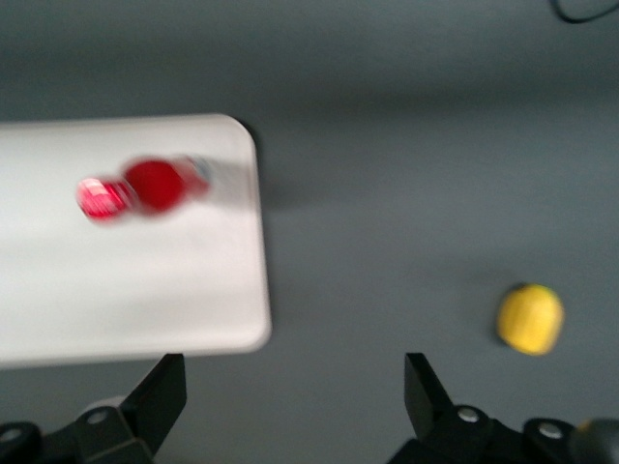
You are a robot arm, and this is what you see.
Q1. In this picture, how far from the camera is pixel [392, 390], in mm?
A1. About 473 mm.

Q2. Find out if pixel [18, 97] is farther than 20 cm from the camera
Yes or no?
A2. Yes.

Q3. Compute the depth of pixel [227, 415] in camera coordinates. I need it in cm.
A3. About 46.8 cm.

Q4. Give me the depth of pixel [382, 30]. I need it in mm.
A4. About 382 mm.

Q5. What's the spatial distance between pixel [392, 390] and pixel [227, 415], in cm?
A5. About 21.1 cm.

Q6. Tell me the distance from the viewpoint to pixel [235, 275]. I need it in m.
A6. About 0.428 m.

